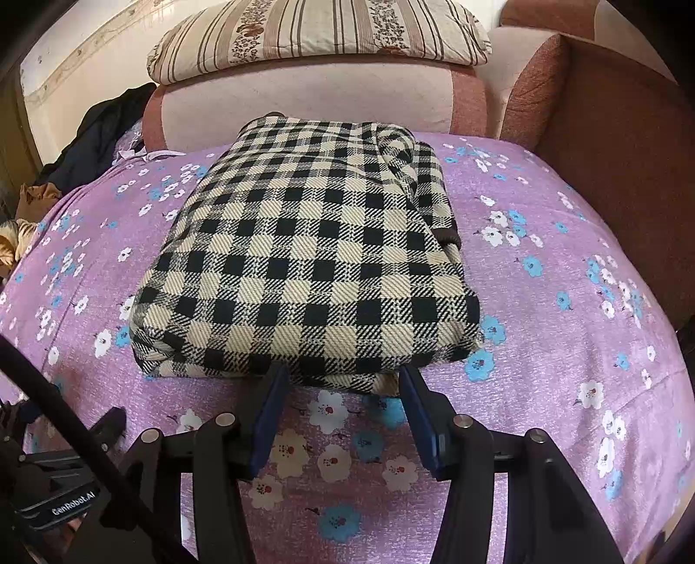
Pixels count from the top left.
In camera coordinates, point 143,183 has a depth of thirty-five centimetres.
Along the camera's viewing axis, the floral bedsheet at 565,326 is sixteen centimetres out.
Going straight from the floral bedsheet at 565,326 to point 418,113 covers forty-eight centimetres.
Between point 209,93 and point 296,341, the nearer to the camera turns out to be point 296,341.
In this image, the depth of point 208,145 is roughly forty-six centimetres.
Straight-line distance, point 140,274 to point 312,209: twenty centimetres.
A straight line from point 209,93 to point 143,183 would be twenty-three centimetres long.
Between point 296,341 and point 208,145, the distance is fifty-five centimetres.
